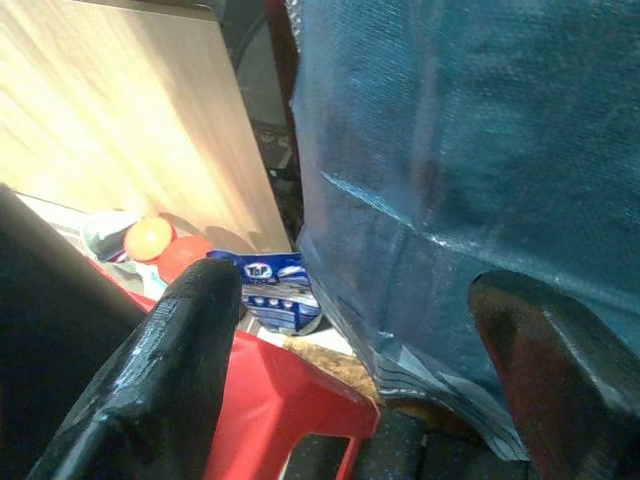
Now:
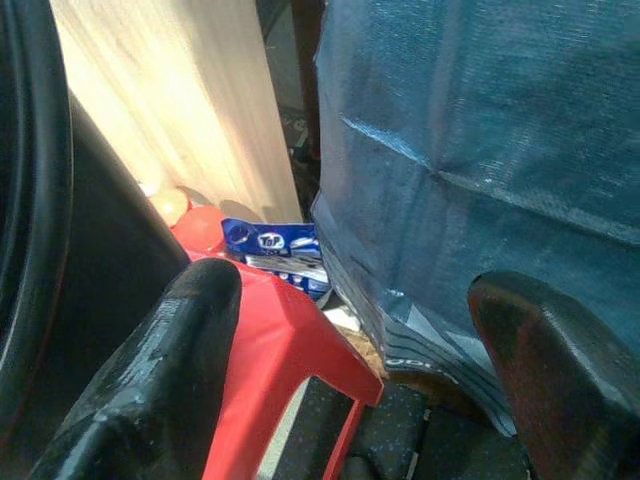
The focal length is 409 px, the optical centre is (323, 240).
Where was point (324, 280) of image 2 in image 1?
[314, 305]
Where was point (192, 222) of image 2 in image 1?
[177, 252]
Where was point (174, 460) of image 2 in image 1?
on the gripper
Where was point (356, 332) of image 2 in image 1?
[349, 356]
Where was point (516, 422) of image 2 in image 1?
on the gripper
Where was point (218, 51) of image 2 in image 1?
[192, 91]
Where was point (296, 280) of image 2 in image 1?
[286, 305]
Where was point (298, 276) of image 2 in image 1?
[288, 301]
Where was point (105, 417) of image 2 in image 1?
on the gripper
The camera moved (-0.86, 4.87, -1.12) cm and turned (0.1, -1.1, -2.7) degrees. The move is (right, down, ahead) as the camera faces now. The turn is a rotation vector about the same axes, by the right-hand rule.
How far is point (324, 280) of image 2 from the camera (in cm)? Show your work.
In image 1: (314, 305)
Lens distortion: small
With the camera's turn undone = (314, 305) rotated by (-0.1, 1.1, 2.7) degrees = (319, 305)
Disparity in y = 305 - 280 = 25 px
Pixels from centre = 305 - 240 = 65 px
Depth = (focal length · move down - pixels from centre · move ahead) / disparity = (409 · 4.87 - 65 · (-1.12)) / 25 = (1991.83 - (-72.8)) / 25 = 2064.63 / 25 = 82.6 cm
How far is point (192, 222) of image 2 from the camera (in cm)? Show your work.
In image 1: (177, 252)
Lens distortion: small
With the camera's turn undone = (177, 252) rotated by (-0.1, 1.1, 2.7) degrees = (185, 246)
Disparity in y = 246 - 222 = 24 px
Pixels from centre = 246 - 240 = 6 px
Depth = (focal length · move down - pixels from centre · move ahead) / disparity = (409 · 4.87 - 6 · (-1.12)) / 24 = (1991.83 - (-6.72)) / 24 = 1998.55 / 24 = 83.3 cm
